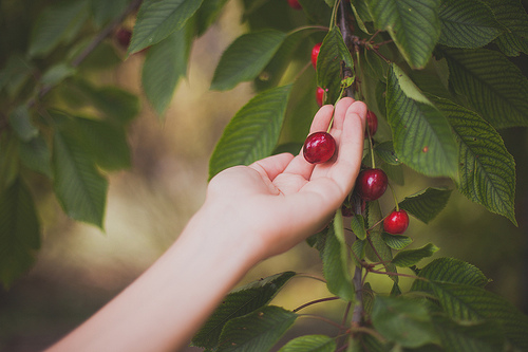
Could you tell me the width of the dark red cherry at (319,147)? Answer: 2.3 centimeters, roughly.
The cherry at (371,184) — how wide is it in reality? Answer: About 2.2 centimeters across.
